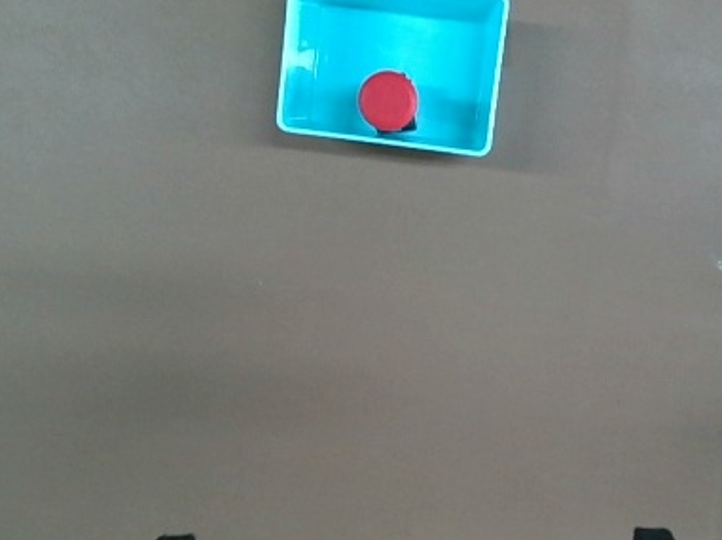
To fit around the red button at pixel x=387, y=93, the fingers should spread 1.5 inches.
